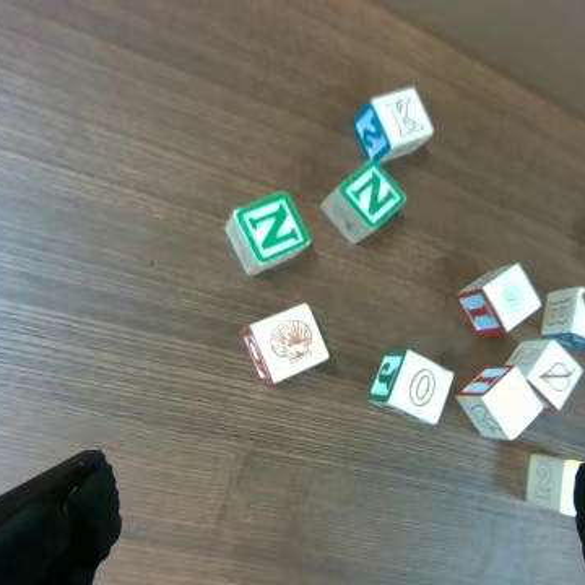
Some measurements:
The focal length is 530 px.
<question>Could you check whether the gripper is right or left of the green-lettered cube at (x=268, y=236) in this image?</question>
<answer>Right</answer>
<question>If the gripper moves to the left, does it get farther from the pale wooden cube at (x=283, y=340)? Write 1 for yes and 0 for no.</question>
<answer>0</answer>
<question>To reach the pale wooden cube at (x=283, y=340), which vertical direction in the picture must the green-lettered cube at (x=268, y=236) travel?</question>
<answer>Down</answer>
